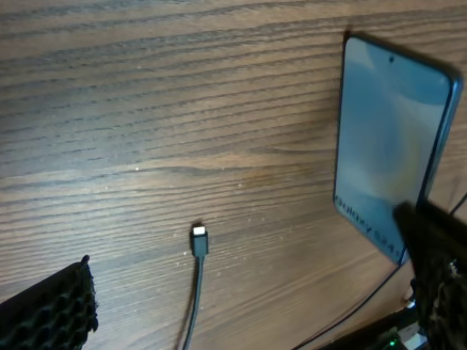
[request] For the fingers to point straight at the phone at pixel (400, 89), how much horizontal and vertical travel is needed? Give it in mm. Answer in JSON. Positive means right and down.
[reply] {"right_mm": 87, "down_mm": -22}
